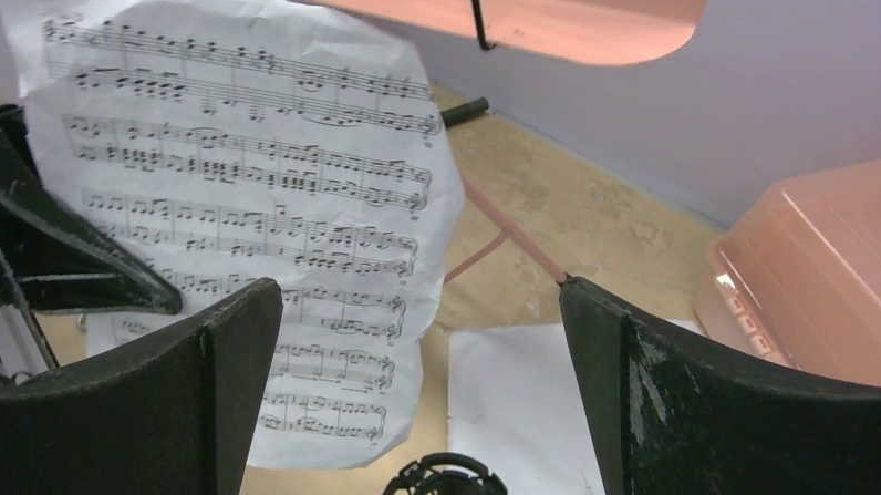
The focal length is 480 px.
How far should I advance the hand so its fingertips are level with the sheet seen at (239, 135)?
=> 9.6 cm in the pointing direction.
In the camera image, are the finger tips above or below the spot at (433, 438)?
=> In the camera image, the finger tips are above the spot at (433, 438).
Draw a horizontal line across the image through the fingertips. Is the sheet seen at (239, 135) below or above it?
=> The sheet seen at (239, 135) appears above the fingertips in the image.
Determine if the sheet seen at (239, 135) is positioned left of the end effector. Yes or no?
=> yes
